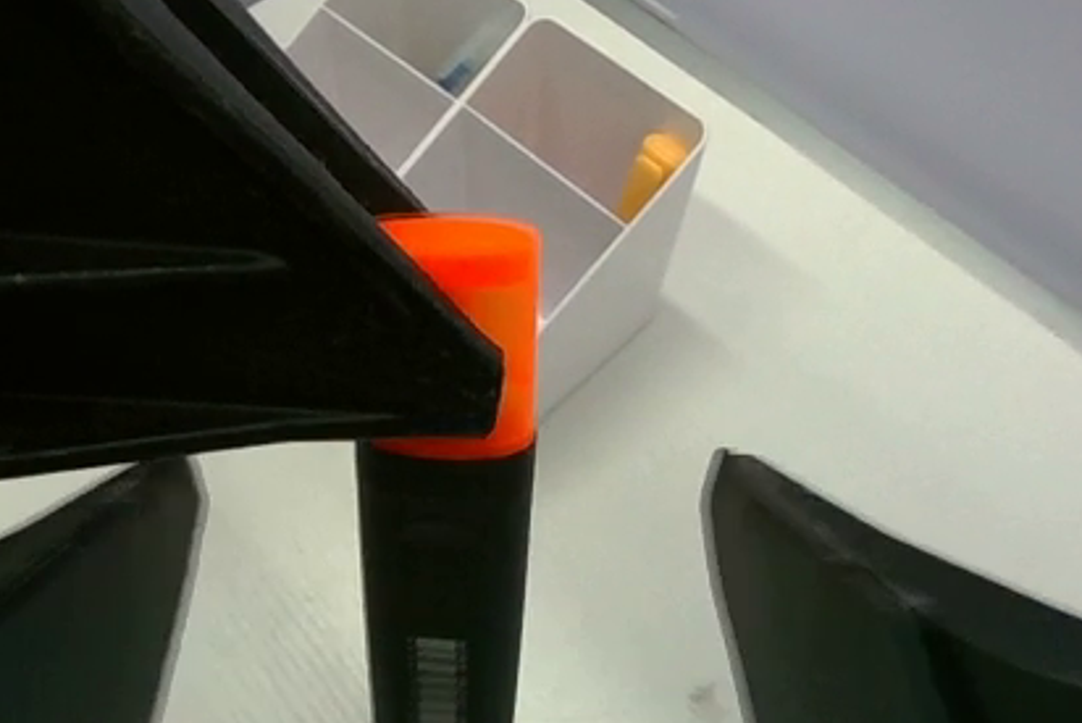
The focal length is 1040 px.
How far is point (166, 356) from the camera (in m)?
0.12
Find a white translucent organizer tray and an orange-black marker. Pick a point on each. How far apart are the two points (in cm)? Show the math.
White translucent organizer tray: at (497, 111), depth ≈ 46.0 cm
Orange-black marker: at (445, 503), depth ≈ 14.2 cm
Offset across the image ≈ 12.3 cm
Depth offset = 46.0 − 14.2 = 31.8 cm
Total distance = √(offset across the image² + depth offset²) = √(12.3² + 31.8²) = 34.1 cm
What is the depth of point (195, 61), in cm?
11.0
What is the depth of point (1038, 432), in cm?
47.3
